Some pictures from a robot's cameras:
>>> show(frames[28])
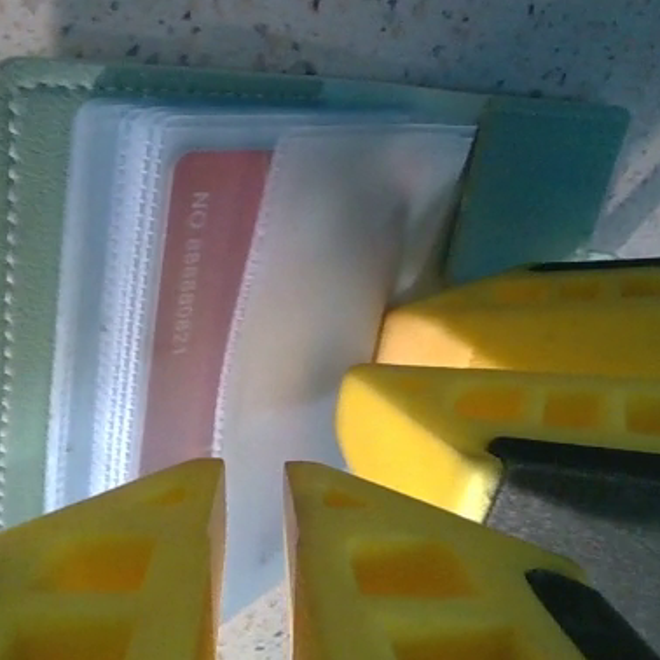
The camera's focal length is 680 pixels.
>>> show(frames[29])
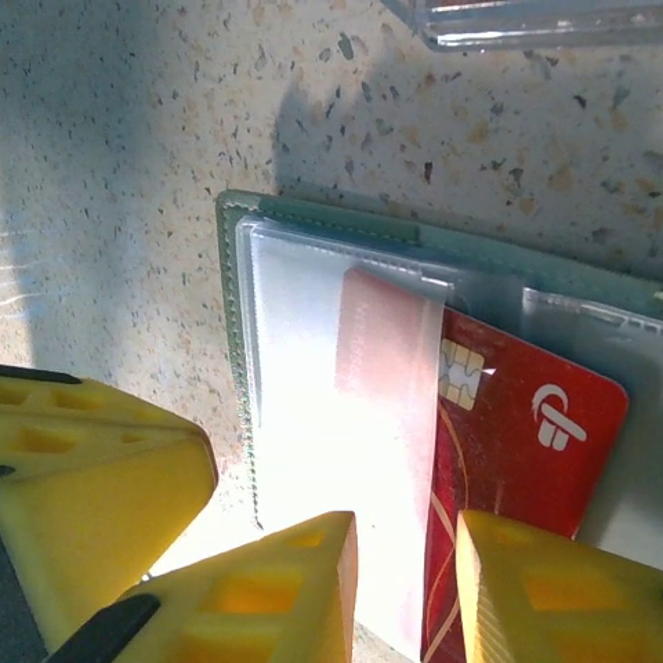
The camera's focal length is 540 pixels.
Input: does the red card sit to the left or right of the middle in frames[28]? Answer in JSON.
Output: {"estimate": "left"}
